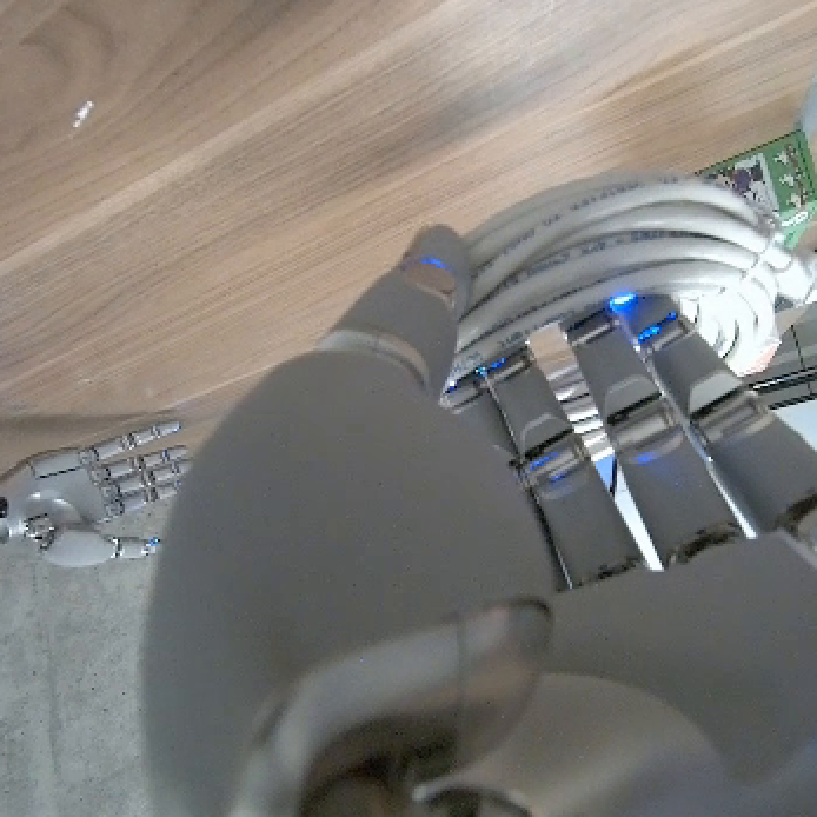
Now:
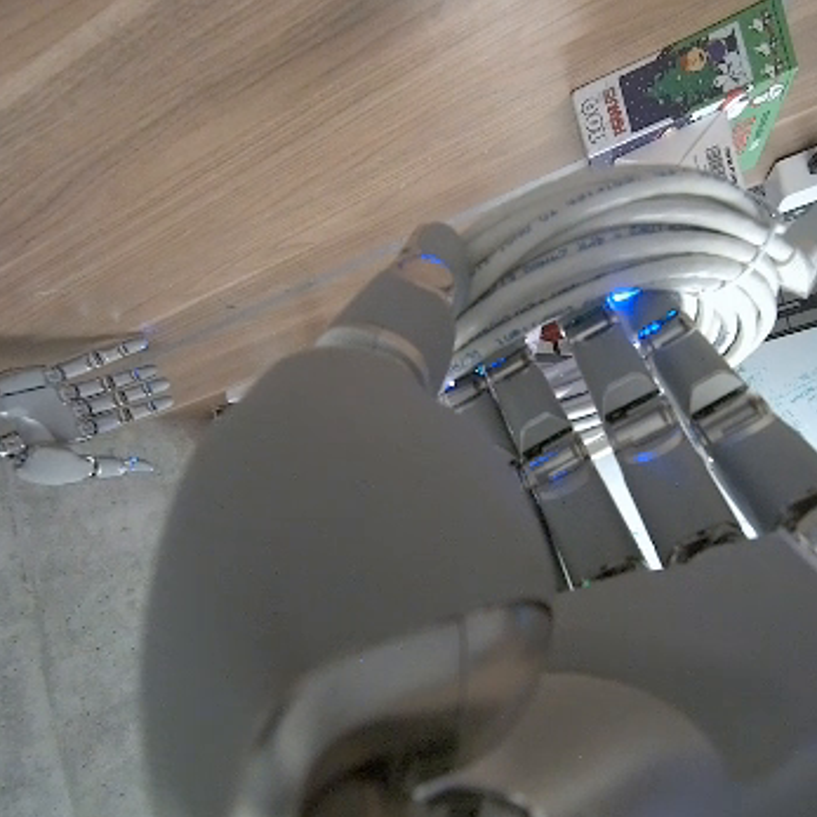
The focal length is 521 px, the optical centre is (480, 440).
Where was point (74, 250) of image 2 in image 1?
[117, 346]
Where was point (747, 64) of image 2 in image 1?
[773, 193]
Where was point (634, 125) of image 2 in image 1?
hidden
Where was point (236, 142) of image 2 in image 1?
[278, 259]
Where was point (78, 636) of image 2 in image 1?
[88, 698]
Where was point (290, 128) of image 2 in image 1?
[330, 247]
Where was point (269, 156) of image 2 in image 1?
[308, 269]
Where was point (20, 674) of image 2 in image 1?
[27, 737]
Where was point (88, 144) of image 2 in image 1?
[140, 265]
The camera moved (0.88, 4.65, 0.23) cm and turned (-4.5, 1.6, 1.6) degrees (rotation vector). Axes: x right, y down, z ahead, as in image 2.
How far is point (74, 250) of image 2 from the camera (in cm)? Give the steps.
Same point in image 1: (117, 346)
Lens distortion: small, but non-square pixels can throw off triangulation
Estimated depth ~ 45.0 cm
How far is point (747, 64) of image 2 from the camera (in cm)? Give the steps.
Same point in image 1: (773, 193)
Lens distortion: small, but non-square pixels can throw off triangulation
Estimated depth ~ 38.9 cm
